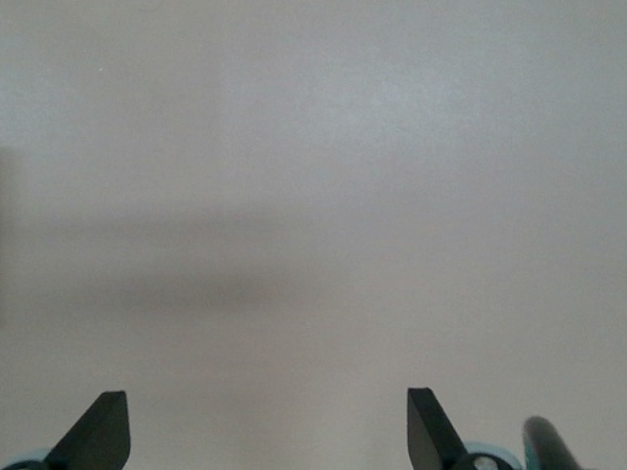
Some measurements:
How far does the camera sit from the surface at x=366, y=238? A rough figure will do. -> ~63 cm
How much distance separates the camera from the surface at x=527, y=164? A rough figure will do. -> ~62 cm
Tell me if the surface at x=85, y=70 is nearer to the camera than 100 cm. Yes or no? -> yes
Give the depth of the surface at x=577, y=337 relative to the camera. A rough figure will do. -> ~66 cm
